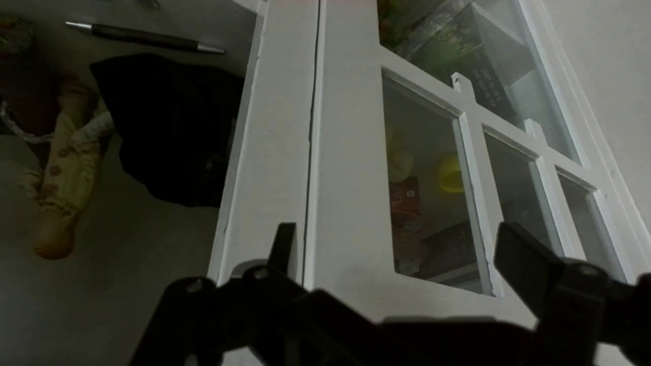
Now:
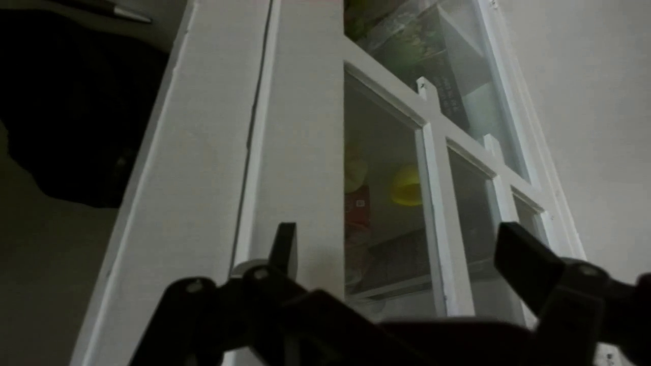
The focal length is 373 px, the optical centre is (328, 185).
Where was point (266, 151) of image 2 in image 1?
[323, 142]
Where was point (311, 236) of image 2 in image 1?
[362, 204]
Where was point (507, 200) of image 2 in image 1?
[552, 180]
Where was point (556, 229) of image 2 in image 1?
[611, 207]
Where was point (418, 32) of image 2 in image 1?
[454, 30]
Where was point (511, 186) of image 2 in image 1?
[557, 166]
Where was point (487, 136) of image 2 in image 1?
[528, 120]
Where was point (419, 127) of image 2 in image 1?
[455, 117]
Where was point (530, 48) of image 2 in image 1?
[574, 31]
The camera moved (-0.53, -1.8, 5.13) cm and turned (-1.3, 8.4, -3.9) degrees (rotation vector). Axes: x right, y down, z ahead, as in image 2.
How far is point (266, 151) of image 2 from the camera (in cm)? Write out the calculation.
Same point in image 1: (323, 142)
Lens distortion: small
Corrected for the turn = (323, 142) rotated by (1.3, -8.4, 3.9) degrees = (271, 131)
Disparity in y = 131 - 151 = -20 px
Pixels from centre = 131 - 185 = -54 px
Depth = (focal length * move down - pixels from centre * move ahead) / disparity = (373 * (-1.8) - (-54) * 5.13) / (-20) = (-671.4 - (-277.02)) / (-20) = -394.38 / (-20) = 19.7 cm
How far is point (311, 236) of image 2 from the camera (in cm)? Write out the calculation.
Same point in image 1: (362, 204)
Lens distortion: small
Corrected for the turn = (362, 204) rotated by (1.3, -8.4, 3.9) degrees = (306, 196)
Disparity in y = 196 - 236 = -40 px
Pixels from centre = 196 - 185 = 11 px
Depth = (focal length * move down - pixels from centre * move ahead) / disparity = (373 * (-1.8) - 11 * 5.13) / (-40) = (-671.4 - 56.43) / (-40) = -727.83 / (-40) = 18.2 cm
